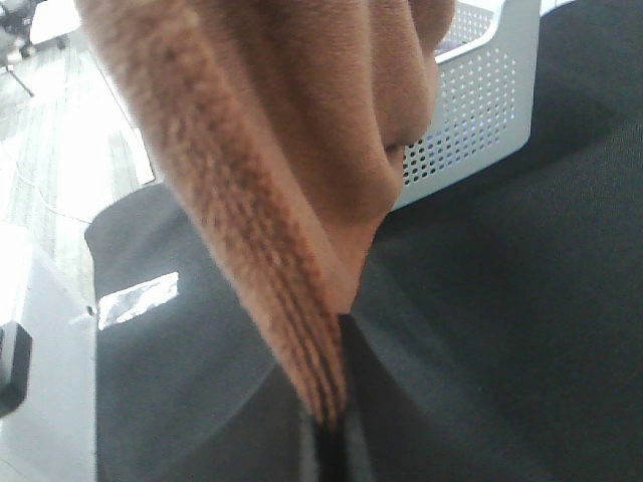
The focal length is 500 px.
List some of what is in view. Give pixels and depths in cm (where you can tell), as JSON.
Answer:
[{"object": "perforated basket", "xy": [472, 100], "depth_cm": 47.4}, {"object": "towel", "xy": [272, 201]}]

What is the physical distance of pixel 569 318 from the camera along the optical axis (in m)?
0.39

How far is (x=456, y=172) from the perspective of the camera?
0.53m

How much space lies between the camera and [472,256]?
1.530 feet

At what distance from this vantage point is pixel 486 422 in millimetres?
348

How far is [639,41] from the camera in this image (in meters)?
0.68

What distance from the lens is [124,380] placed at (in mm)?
465

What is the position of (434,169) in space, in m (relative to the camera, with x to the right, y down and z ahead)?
(0.115, -0.056, 0.513)

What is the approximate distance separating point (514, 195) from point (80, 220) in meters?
1.95

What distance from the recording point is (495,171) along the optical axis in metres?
0.55

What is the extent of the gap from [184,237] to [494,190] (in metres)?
0.36

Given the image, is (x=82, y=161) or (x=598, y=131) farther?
(x=82, y=161)

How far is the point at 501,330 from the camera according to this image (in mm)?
399

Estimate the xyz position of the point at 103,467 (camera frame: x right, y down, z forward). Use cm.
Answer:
(-17.3, 19.4, 40.3)

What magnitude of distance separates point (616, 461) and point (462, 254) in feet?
0.67

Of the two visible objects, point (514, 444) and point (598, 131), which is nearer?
point (514, 444)

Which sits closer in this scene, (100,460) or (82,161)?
(100,460)

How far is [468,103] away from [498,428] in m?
0.28
